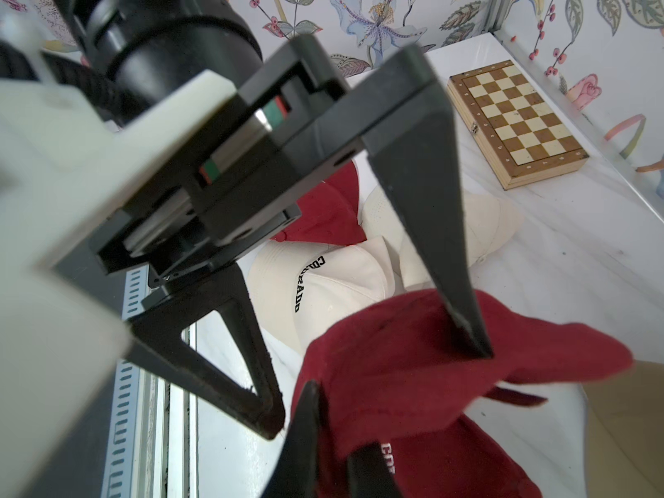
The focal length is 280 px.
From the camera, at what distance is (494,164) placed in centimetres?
45.6

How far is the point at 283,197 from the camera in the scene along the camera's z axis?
7.0 centimetres

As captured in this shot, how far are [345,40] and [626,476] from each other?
77.8 centimetres

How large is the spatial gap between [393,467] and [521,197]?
1.317ft

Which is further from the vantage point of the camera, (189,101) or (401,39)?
(401,39)

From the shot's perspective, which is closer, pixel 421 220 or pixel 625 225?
pixel 421 220

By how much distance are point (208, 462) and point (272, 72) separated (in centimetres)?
44.4

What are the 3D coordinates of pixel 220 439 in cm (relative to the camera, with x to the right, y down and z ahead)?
(-14.7, 23.2, 37.2)

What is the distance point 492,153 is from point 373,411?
19.42 inches

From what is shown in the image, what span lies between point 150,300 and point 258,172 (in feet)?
0.27

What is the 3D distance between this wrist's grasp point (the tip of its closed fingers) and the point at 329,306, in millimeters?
231

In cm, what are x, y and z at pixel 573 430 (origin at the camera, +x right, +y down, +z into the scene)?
(27.3, 19.0, 32.6)

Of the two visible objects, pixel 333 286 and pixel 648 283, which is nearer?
pixel 333 286

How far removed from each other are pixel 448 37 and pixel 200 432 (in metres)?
0.89

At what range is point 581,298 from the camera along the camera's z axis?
37.4 centimetres

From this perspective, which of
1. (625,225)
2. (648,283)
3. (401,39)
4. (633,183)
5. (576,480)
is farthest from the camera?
(401,39)

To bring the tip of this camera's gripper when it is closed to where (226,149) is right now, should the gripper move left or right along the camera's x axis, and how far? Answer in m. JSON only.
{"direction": "left", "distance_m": 0.027}

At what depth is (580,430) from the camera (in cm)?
32.4

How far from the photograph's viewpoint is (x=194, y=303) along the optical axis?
0.12 metres

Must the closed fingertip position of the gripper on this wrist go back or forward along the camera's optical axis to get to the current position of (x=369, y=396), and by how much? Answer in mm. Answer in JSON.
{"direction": "back", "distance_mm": 20}

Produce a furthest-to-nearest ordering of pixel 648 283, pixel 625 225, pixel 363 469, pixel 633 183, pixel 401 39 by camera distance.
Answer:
pixel 401 39 → pixel 633 183 → pixel 625 225 → pixel 648 283 → pixel 363 469

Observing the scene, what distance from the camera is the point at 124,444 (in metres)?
0.39

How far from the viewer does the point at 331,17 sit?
0.57 metres

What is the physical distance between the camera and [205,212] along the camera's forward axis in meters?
0.07

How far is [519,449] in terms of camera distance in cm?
32.5

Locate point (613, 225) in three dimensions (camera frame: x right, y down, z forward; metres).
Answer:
(0.406, -0.032, 0.405)

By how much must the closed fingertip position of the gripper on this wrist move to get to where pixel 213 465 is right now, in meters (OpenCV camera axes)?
(-0.151, 0.209, 0.265)
